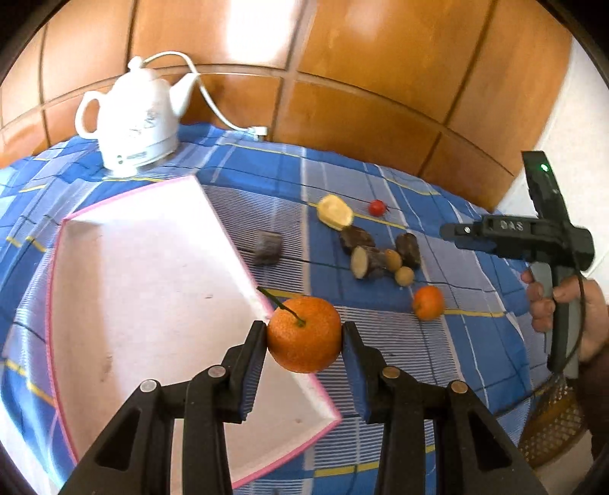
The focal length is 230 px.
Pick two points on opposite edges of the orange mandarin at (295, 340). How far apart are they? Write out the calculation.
True size ≈ 3.7 cm
Endpoints: (290, 371), (303, 295)
Size in the image = sqrt((303 - 290)^2 + (371 - 295)^2) = 77 px
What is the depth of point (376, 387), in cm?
6.8
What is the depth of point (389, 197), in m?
0.40
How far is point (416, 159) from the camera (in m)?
0.50
